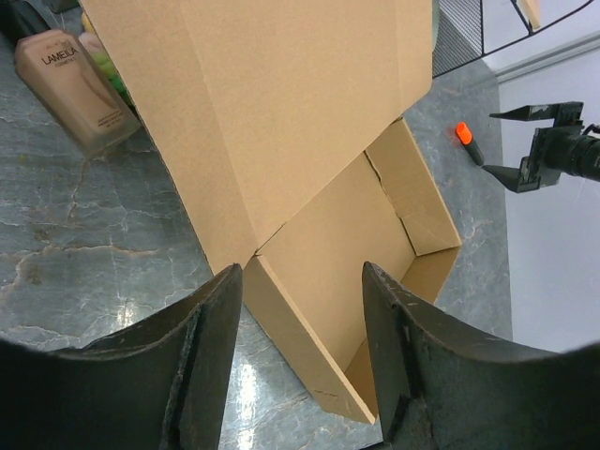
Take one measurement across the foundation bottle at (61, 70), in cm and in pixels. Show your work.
Physical size ~ 4.0 cm
Edge pixels: (33, 91), (86, 52)
Size in pixels = sqrt((86 - 33)**2 + (91 - 52)**2) = 66 px
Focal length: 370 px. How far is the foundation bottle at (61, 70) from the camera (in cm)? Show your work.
Distance = focal length * physical size / size in pixels = 370 * 4.0 / 66 = 22.4 cm
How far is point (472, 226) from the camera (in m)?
0.670
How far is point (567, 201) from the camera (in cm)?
75.0
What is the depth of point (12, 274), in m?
0.209
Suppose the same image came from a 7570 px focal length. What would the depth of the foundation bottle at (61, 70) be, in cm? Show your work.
Distance = focal length * physical size / size in pixels = 7570 * 4.0 / 66 = 458.8 cm
